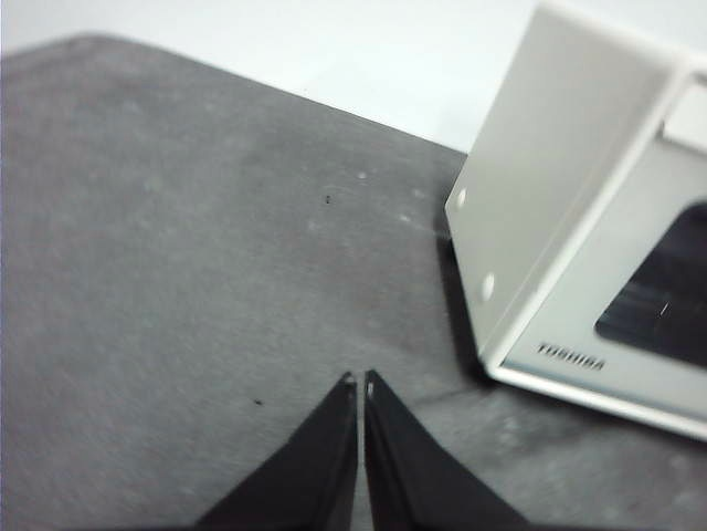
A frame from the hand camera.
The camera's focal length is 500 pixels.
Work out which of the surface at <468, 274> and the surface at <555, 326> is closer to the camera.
The surface at <555, 326>.
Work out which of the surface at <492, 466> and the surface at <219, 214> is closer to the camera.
The surface at <492, 466>.
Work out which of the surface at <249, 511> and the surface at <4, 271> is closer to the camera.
The surface at <249, 511>.
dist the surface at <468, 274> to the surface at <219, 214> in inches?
7.6 inches.
